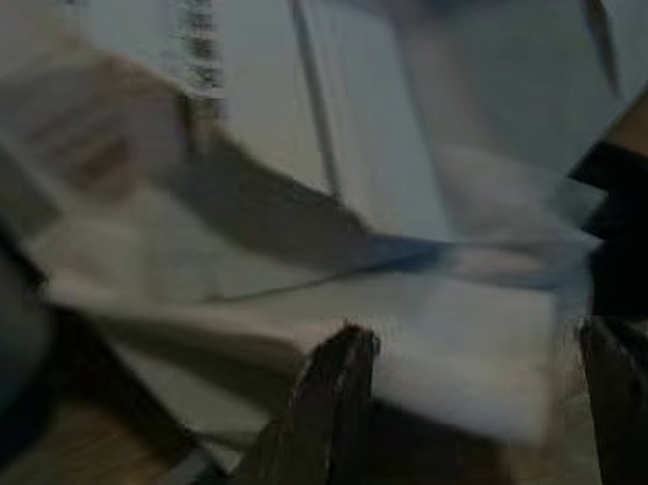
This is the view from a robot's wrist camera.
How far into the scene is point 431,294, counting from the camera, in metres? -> 0.135 m
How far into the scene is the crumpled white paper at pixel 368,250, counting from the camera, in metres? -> 0.138 m
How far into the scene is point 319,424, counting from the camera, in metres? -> 0.083 m
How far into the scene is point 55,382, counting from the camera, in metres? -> 0.180 m
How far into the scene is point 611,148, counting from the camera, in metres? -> 0.141 m
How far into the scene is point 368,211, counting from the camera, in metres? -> 0.130 m
